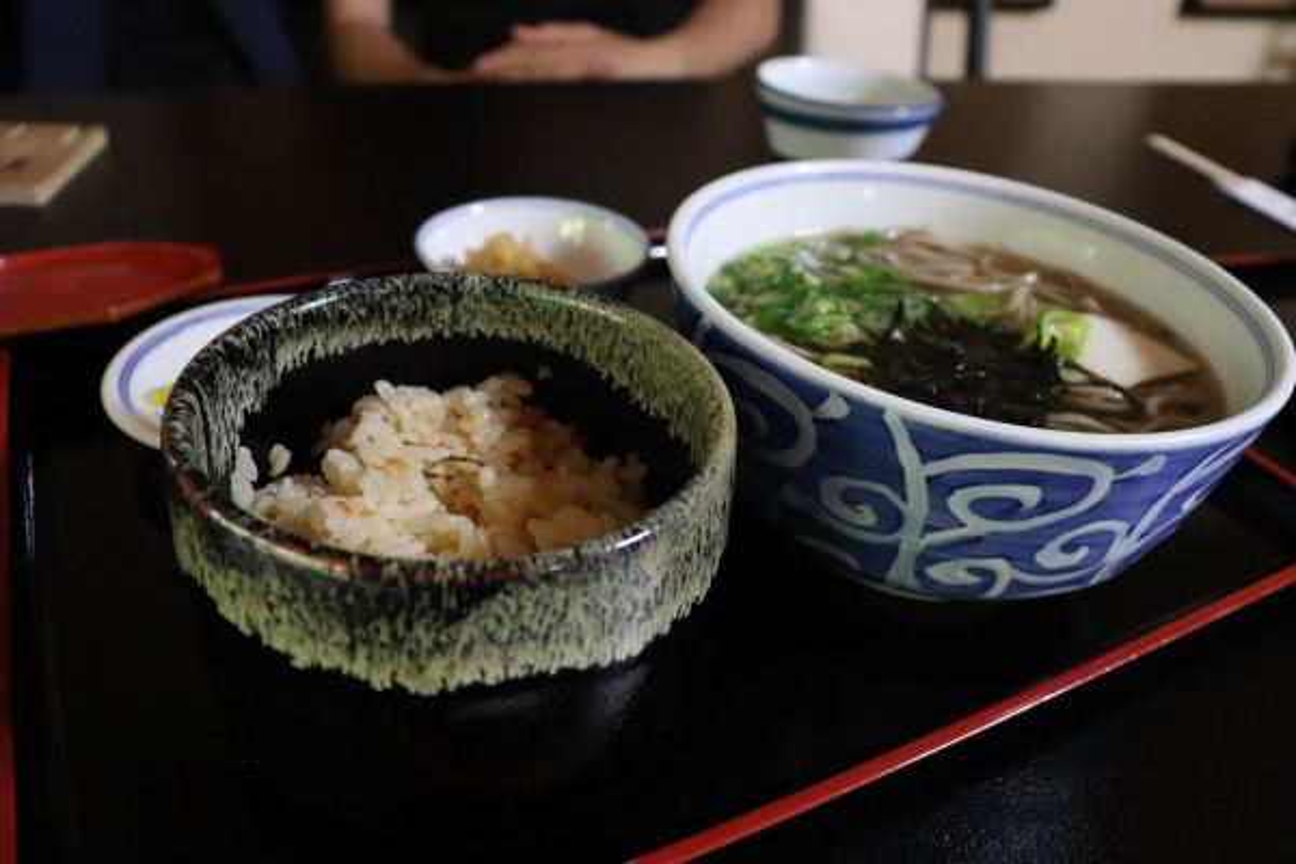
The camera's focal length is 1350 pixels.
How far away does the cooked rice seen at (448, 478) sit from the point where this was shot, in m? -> 0.321
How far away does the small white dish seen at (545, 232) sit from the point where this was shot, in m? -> 0.496
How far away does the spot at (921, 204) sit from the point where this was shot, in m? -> 0.417
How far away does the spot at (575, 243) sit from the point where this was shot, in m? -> 0.492
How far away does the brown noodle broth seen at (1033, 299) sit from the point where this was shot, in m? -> 0.400
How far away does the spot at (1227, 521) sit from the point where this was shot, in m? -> 0.377
